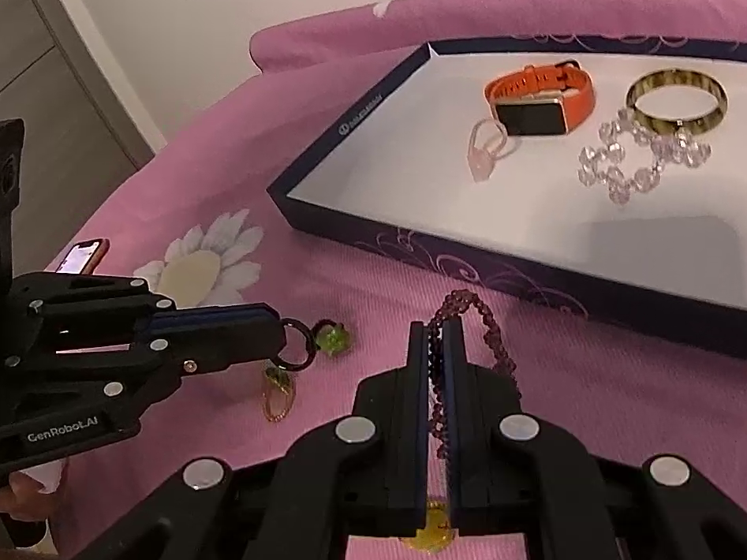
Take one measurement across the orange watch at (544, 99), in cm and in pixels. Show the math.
Physical size ~ 6.2 cm
Edges: (489, 106), (594, 94)
Apparent size = sqrt((594 - 489)**2 + (106 - 94)**2) = 106 px
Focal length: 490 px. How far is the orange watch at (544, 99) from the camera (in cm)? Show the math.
Depth = focal length * physical size / apparent size = 490 * 6.2 / 106 = 28.7 cm
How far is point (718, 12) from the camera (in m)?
0.274
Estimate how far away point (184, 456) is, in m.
0.195
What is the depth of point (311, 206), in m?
0.258
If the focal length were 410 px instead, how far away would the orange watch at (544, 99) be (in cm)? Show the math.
Depth = focal length * physical size / apparent size = 410 * 6.2 / 106 = 24.0 cm
